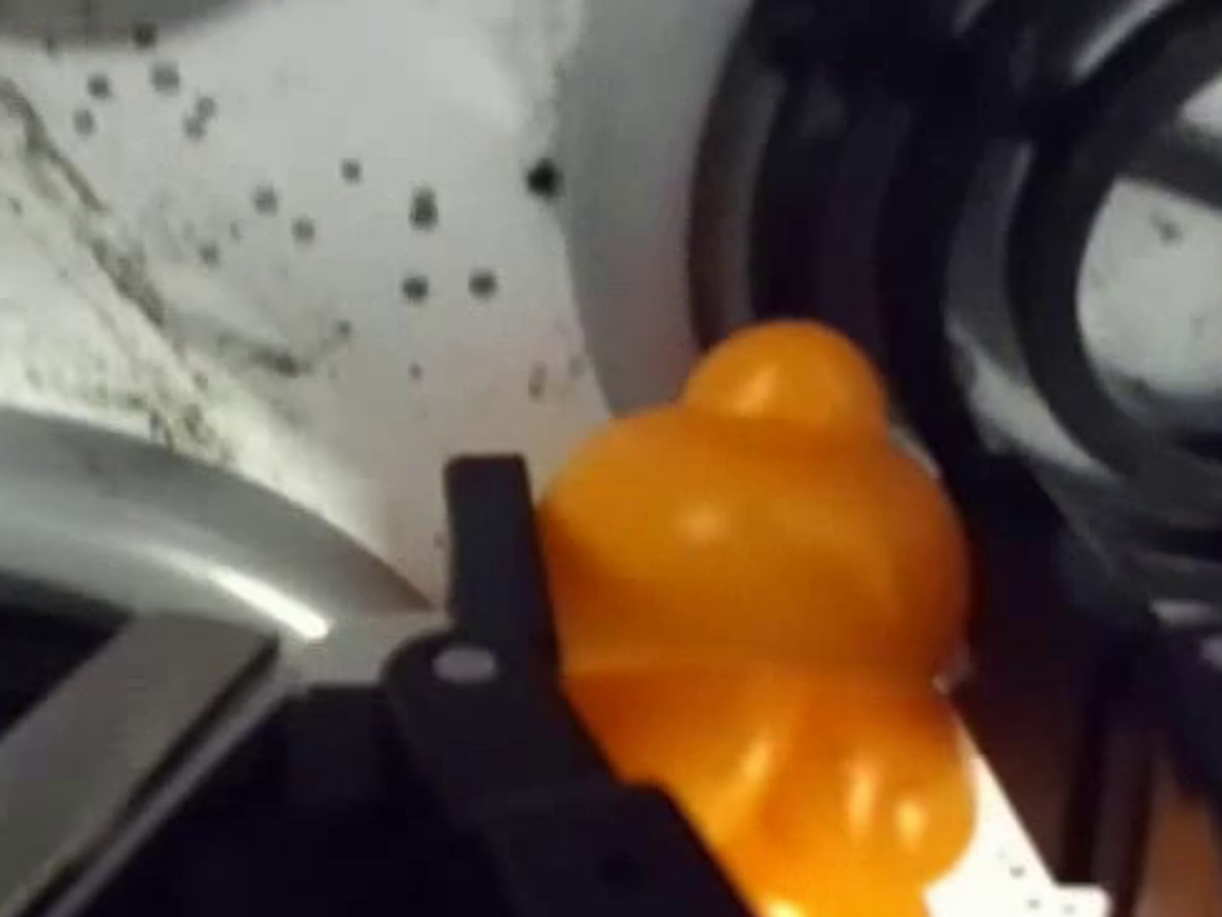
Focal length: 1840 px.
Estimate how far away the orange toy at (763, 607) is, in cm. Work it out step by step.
Physical span: about 4.6 cm
Edges: (651, 413), (930, 896)
Span in the image = sqrt((930 - 651)^2 + (896 - 413)^2) = 558 px
Depth = focal length * physical span / span in the image = 1840 * 4.6 / 558 = 15.2 cm
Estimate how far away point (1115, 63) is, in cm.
15.3
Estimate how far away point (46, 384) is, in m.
0.195
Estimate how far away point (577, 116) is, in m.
0.168
